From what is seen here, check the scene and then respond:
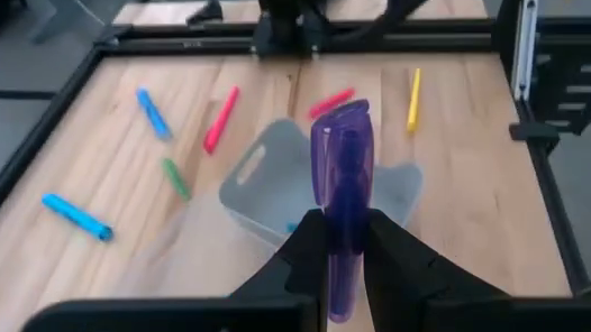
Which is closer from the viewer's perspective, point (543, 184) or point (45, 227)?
point (543, 184)

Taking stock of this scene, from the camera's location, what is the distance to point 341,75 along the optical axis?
60.5 centimetres

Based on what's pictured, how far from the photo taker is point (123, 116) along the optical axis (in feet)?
2.000

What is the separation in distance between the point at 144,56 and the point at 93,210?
0.334 meters

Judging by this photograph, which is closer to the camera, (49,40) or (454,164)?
(454,164)

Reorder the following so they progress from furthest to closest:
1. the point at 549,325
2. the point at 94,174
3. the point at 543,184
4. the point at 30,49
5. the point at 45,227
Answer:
the point at 30,49
the point at 94,174
the point at 45,227
the point at 543,184
the point at 549,325

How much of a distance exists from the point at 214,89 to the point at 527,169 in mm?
489

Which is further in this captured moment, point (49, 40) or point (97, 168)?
point (49, 40)

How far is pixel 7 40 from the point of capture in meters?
2.515

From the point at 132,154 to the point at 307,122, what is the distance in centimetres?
26.7

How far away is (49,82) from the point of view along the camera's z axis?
2180 mm

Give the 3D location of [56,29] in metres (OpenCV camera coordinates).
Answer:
(-1.614, -0.924, 2.527)

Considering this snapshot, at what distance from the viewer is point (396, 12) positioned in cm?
57.9

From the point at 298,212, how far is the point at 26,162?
431 mm

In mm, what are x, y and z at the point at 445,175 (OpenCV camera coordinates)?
(196, 13, 465)

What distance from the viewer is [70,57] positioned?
2.315 m

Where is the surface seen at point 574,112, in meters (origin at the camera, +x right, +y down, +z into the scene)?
(0.523, -0.100, 0.650)

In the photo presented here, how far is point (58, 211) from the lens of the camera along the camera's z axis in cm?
49.7

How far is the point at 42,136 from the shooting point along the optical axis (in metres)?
0.596

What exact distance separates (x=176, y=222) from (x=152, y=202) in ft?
0.174

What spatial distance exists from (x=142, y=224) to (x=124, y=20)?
0.514 metres

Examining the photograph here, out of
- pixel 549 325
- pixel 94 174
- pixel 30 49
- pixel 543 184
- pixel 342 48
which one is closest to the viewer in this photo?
pixel 549 325

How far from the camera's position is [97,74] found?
0.686m
